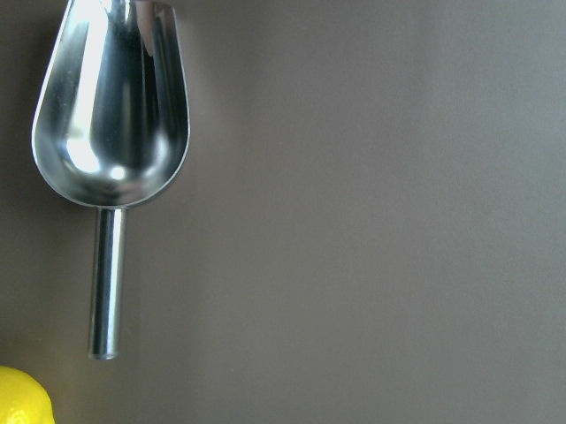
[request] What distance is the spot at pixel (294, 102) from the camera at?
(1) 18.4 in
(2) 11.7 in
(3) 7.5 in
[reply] 2
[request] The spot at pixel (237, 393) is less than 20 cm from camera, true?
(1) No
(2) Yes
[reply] 1
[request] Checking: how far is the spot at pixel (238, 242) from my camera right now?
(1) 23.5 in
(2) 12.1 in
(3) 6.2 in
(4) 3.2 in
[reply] 2
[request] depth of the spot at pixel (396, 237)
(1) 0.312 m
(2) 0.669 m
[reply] 1
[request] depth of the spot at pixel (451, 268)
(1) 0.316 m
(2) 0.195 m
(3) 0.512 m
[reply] 1
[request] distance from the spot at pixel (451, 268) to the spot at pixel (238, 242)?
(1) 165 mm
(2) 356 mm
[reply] 1
